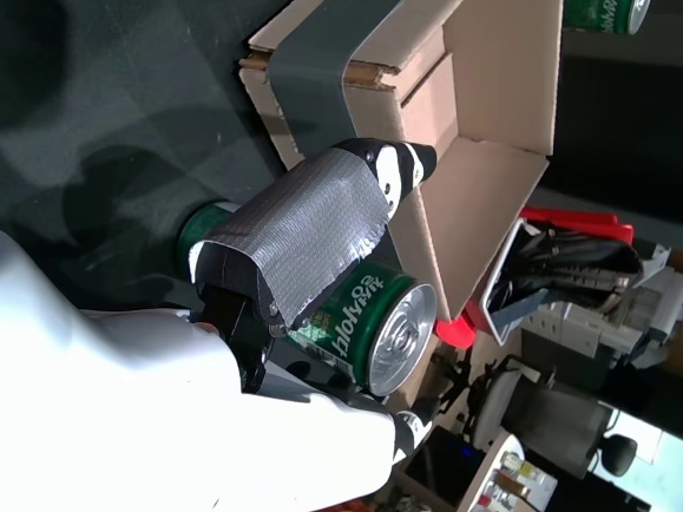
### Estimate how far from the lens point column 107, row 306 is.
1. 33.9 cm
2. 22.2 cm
2

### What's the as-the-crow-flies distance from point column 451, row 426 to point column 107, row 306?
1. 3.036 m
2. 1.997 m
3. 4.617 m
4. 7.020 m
1

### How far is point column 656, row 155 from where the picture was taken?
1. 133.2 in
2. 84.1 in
2

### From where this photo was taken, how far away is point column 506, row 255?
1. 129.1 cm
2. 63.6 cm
1

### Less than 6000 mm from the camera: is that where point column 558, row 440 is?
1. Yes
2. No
1

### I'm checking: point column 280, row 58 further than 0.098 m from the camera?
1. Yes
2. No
1

